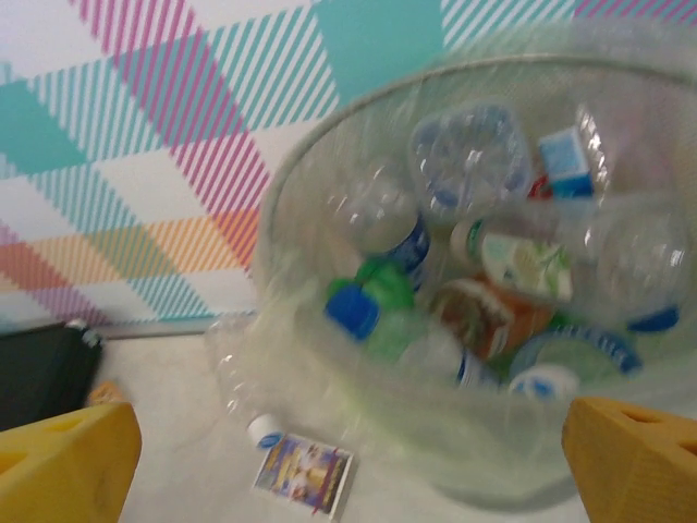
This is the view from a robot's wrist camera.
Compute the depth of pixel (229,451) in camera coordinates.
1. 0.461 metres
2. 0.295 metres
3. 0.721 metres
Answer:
1
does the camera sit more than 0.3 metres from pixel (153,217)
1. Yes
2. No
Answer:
1
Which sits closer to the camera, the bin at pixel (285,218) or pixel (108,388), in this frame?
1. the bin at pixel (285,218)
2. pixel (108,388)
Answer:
1
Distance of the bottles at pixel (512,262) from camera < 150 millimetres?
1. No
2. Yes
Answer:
1
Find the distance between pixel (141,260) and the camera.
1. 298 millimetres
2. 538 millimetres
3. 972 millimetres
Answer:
2
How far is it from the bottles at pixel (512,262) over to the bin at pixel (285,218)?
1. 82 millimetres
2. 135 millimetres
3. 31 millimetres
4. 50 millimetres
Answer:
2
